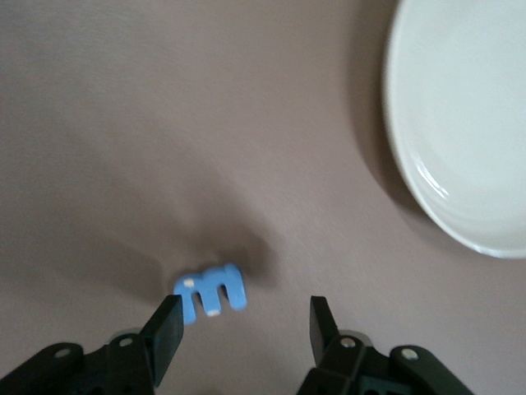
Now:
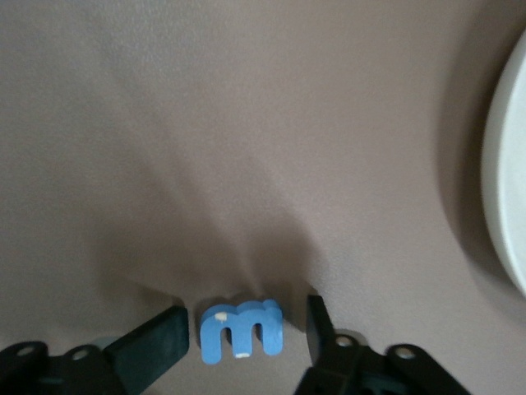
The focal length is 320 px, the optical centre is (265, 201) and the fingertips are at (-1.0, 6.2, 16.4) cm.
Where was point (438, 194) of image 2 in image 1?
[360, 154]
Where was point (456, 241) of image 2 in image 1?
[383, 191]
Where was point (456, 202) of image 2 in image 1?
[377, 159]
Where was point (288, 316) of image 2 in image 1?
[248, 275]
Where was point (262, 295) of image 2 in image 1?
[220, 259]
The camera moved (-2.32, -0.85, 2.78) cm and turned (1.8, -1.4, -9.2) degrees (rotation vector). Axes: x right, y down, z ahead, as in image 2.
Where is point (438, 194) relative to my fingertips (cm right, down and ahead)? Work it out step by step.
Same point in image 1: (360, 154)
Lens distortion: small
With the camera's turn undone = (360, 154) rotated by (-1.8, 1.4, 9.2) degrees = (374, 180)
Parallax in x = 374 − 438 = -64 px
Pixels from centre = 374 − 265 = 109 px
Depth = (focal length × move right − pixels from centre × move ahead) / parallax = (320 × (-2.32) − 109 × 2.78) / (-64) = (-742.4 − 303.02) / (-64) = -1045.42 / (-64) = 16.3 cm
Right of the camera = (x − centre x) × depth / focal length = (438 − 265) × 16.3 / 320 = 8.8 cm
Down from the camera = (y − centre y) × depth / focal length = (194 − 201) × 16.3 / 320 = -0.4 cm
Offset = (right, down, depth) − fingertips = (8.8, -0.4, 16.3) − (-1.0, 6.2, 16.4) = (9.8, -6.6, -0.1) cm
Would closing now pinch that exact spot? no
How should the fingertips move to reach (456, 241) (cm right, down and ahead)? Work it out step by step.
Same point in image 1: (383, 191)
Lens distortion: small
With the camera's turn undone = (383, 191) rotated by (-1.8, 1.4, 9.2) degrees = (391, 221)
Parallax in x = 391 − 456 = -65 px
Pixels from centre = 391 − 265 = 126 px
Depth = (focal length × move right − pixels from centre × move ahead) / parallax = (320 × (-2.32) − 126 × 2.78) / (-65) = (-742.4 − 350.28) / (-65) = -1092.68 / (-65) = 16.8 cm
Right of the camera = (x − centre x) × depth / focal length = (456 − 265) × 16.8 / 320 = 10.0 cm
Down from the camera = (y − centre y) × depth / focal length = (241 − 201) × 16.8 / 320 = 2.1 cm
Offset = (right, down, depth) − fingertips = (10.0, 2.1, 16.8) − (-1.0, 6.2, 16.4) = (11.0, -4.1, 0.4) cm
Would closing now pinch that exact spot? no
